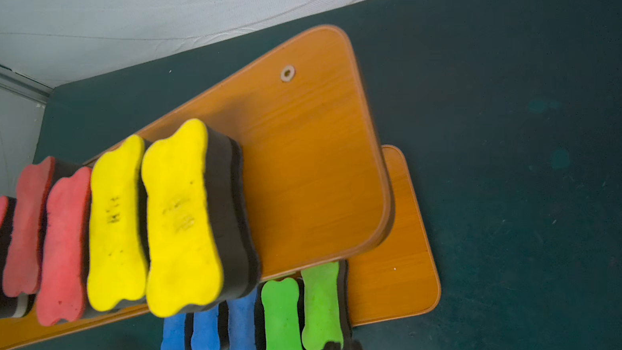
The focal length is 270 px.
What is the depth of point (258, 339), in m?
0.218
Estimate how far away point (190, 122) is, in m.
0.118
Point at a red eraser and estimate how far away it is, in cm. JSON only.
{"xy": [62, 296], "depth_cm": 12.6}
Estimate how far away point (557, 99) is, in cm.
20.8
